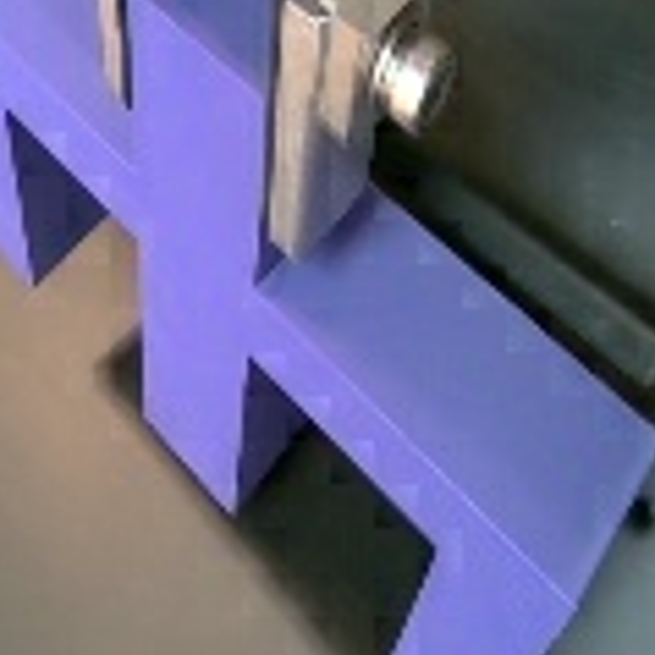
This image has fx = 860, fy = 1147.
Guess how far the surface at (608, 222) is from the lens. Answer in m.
0.210 m
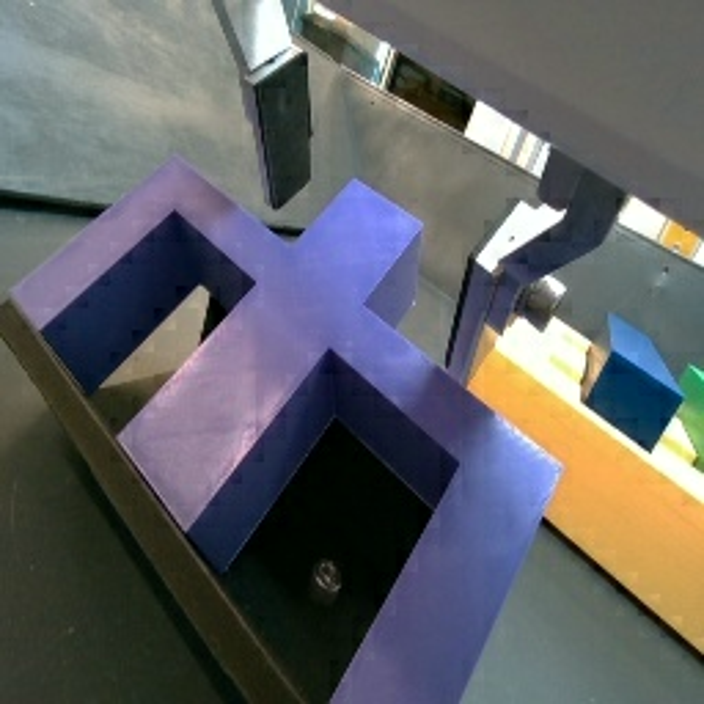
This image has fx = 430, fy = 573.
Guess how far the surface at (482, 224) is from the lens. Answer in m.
0.534 m
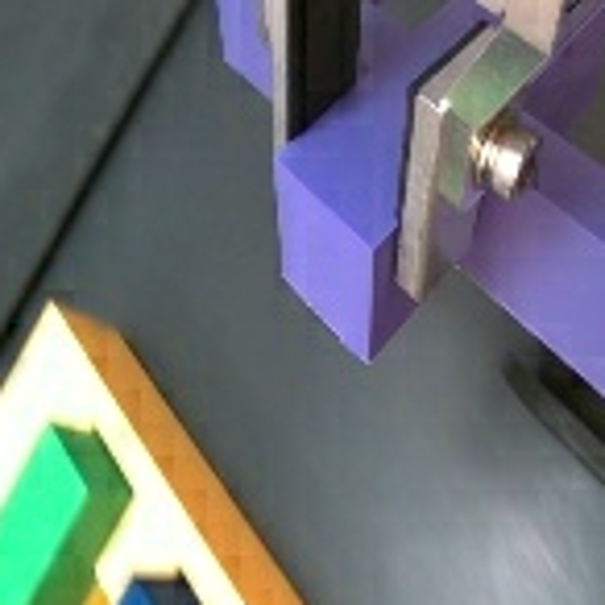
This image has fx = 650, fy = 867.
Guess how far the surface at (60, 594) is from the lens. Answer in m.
0.288 m
